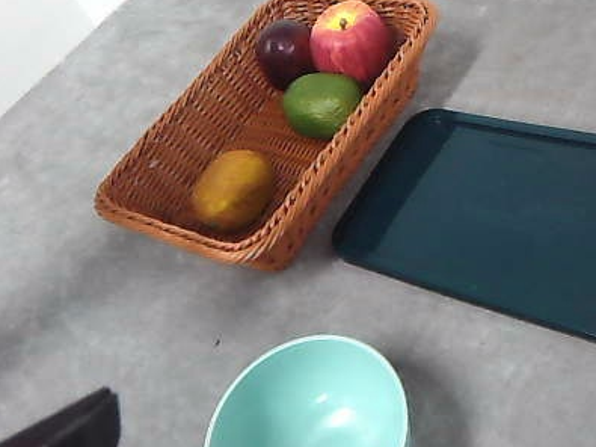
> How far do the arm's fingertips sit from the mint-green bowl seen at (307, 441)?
Close to 31.7 centimeters.
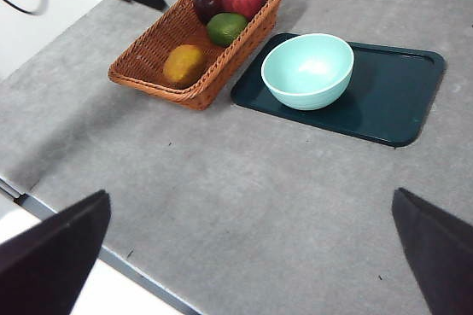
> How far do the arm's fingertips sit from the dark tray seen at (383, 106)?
Close to 40.1 centimeters.
